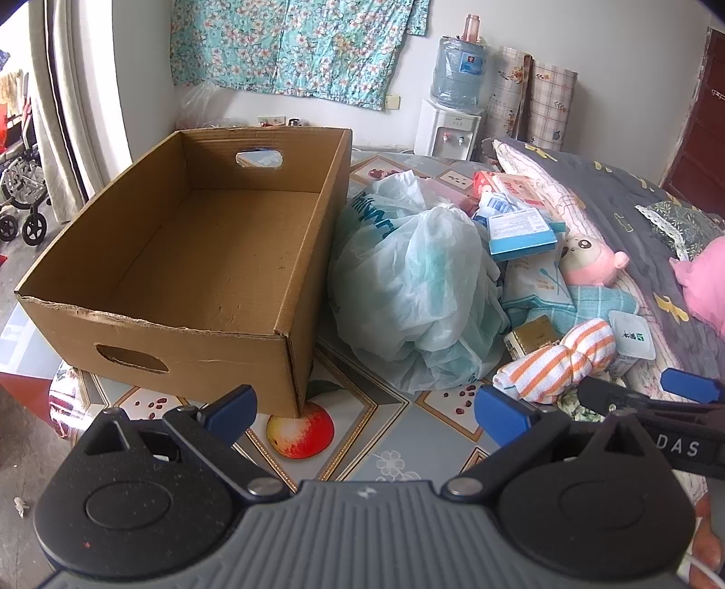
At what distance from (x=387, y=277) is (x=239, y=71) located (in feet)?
6.237

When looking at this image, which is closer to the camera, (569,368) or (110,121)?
(569,368)

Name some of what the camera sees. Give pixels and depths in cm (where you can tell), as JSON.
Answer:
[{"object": "plastic bag", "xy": [417, 290], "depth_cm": 27.6}, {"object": "cardboard box", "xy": [68, 313]}, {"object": "table", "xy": [399, 458], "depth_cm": 28.3}]

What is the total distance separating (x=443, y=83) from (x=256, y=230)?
1546mm

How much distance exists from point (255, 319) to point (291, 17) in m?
1.836

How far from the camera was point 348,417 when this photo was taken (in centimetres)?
30.7

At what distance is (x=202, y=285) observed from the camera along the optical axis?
376 mm

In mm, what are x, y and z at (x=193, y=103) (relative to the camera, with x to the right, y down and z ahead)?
(-1007, -1172, 1536)

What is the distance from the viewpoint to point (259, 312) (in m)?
0.357

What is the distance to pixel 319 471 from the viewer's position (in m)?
0.269

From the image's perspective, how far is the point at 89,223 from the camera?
294 mm

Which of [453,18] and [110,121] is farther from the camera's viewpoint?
[453,18]

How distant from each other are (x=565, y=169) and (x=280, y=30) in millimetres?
1659

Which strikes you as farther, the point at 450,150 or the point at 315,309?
the point at 450,150

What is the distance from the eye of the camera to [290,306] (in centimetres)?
22.2

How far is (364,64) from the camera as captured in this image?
1.518m

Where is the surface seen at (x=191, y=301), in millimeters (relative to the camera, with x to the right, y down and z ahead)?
(-202, -4, 359)

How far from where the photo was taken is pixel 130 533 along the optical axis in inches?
1.52
